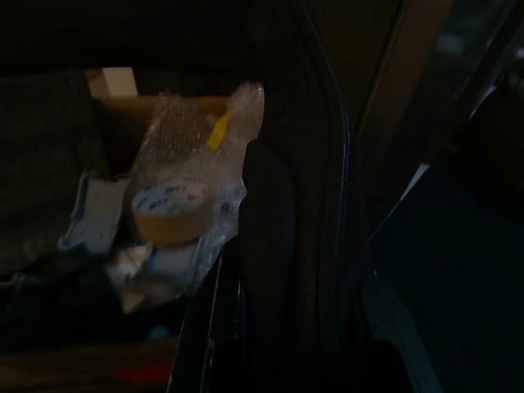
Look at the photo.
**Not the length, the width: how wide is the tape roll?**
about 67 millimetres

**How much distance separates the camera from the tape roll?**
about 284 millimetres

